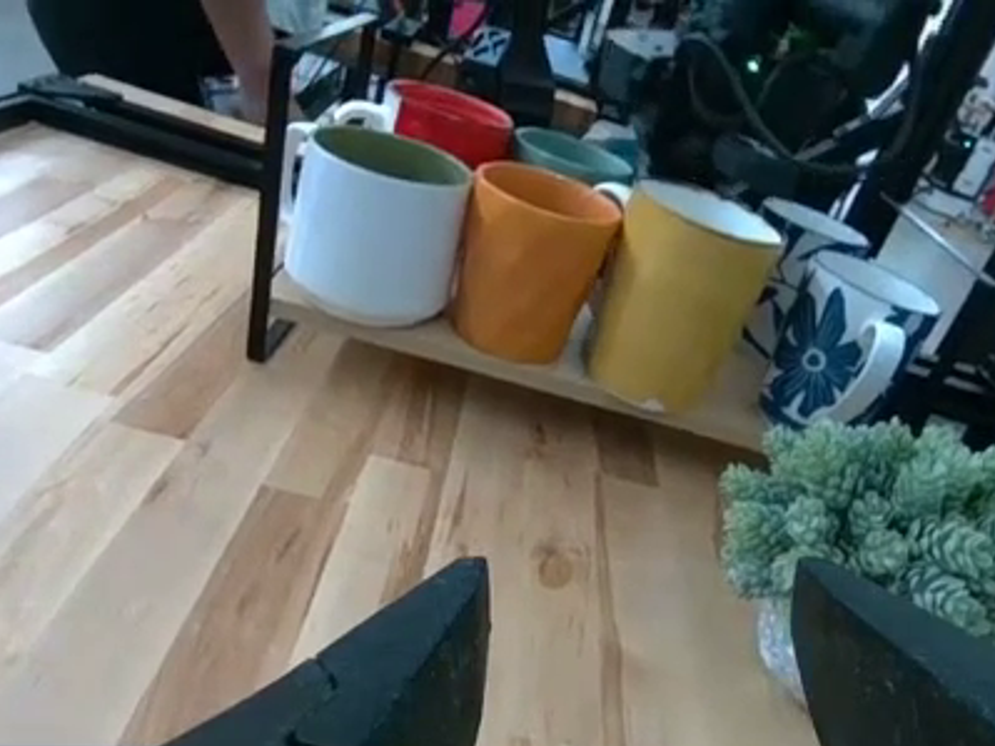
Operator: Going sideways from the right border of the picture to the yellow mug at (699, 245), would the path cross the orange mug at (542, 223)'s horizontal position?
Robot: no
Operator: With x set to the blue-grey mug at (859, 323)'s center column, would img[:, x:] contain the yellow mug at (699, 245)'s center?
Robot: no
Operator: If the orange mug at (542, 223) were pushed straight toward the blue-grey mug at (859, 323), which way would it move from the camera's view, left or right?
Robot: right
